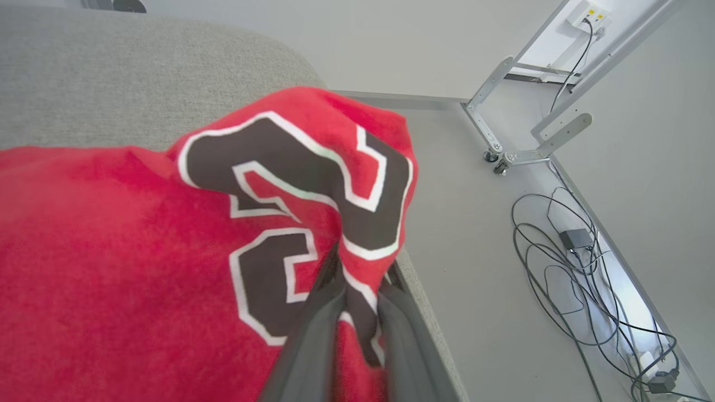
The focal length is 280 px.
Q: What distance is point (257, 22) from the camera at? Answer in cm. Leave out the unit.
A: 53.4
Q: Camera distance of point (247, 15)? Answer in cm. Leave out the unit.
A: 51.8
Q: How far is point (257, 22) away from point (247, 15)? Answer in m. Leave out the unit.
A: 0.021
